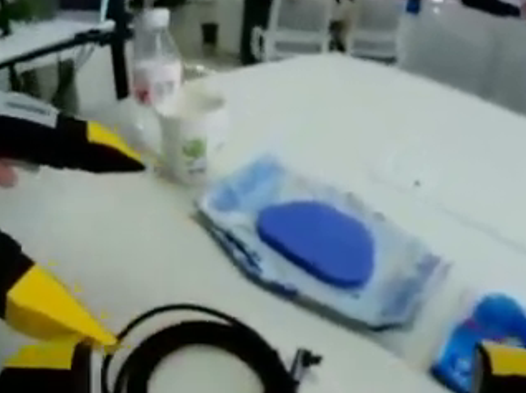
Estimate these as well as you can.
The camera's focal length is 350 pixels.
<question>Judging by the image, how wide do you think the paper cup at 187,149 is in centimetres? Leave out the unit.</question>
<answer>6.7</answer>
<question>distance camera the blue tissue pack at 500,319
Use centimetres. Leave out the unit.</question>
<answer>19.5</answer>
